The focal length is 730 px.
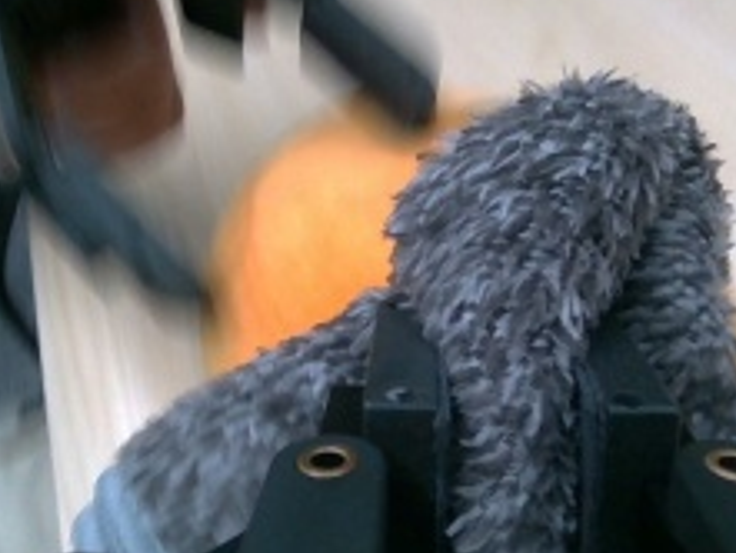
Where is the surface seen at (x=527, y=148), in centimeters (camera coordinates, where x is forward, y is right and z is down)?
(9.1, 2.0, -1.6)

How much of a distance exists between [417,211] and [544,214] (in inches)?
0.69

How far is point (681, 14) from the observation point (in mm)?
335

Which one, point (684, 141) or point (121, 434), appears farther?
point (121, 434)

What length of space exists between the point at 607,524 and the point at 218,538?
0.046 metres

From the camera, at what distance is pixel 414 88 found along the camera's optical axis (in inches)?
6.22

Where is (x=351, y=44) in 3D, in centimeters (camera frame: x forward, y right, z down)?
(16.4, -0.3, -5.2)

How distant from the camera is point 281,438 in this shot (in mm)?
92

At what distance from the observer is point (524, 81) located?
32.5 centimetres

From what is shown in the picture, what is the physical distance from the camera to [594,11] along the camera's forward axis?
35.0cm

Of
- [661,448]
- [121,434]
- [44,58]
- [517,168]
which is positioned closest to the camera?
[661,448]

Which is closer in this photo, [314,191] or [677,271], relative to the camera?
[677,271]

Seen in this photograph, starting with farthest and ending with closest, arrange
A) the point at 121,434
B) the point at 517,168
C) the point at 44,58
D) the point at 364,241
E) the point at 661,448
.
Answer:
the point at 121,434 > the point at 44,58 > the point at 364,241 > the point at 517,168 > the point at 661,448

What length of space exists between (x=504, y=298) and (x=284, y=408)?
0.106 ft

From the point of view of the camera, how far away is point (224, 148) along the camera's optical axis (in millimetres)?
335

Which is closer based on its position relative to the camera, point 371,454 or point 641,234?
point 371,454

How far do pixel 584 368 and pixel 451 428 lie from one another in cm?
1.6

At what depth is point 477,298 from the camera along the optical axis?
84 mm

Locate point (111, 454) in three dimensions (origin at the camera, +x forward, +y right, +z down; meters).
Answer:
(0.241, -0.083, 0.058)

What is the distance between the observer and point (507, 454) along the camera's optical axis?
0.249ft

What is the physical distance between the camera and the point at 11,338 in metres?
1.241
